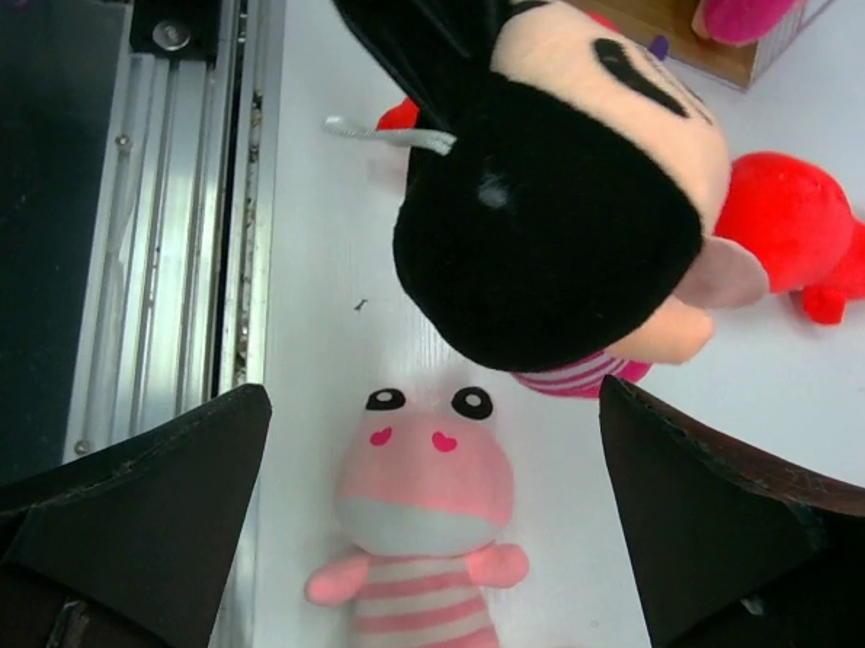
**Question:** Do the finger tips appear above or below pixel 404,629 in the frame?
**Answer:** above

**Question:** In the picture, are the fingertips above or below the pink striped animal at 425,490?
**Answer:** above

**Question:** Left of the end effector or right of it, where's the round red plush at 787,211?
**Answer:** right

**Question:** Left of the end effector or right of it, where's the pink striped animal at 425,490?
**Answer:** left

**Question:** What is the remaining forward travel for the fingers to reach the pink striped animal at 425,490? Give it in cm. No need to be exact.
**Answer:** ~6 centimeters

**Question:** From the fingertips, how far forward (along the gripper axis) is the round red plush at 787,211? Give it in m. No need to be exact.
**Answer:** ~0.26 meters

